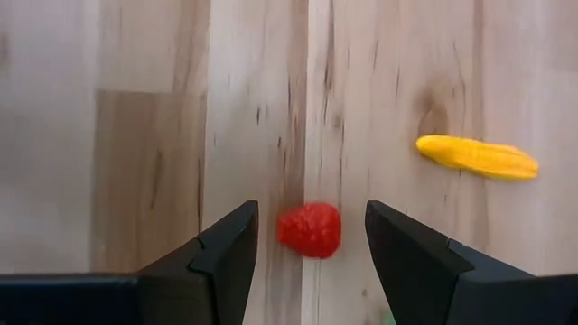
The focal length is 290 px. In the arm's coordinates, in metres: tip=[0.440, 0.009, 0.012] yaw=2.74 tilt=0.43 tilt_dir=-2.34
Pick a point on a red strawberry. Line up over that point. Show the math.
Red strawberry: at (308, 225)
Where the gripper would land: (310, 212)
Gap right in the picture ≈ -0.001 m
Gap up in the picture ≈ -0.006 m
Picture right, in the arm's axes = (cos(yaw), sin(yaw)) = (cos(2.74), sin(2.74)) = (-0.920, 0.391)
Picture up, in the arm's axes = (-sin(yaw), cos(yaw)) = (-0.391, -0.920)
Move = gap right × picture right + gap up × picture up = -0.001 × (-0.920, 0.391) + (-0.006) × (-0.391, -0.920) = (0.003, 0.005) m
Goal = tip + move = (0.440, 0.009) + (0.003, 0.005) = (0.443, 0.014) m
Length of the move = √(0.003² + 0.005²) = 0.006 m
Lined up before the move (within 0.02 m)? 0.006 < 0.02, so yes
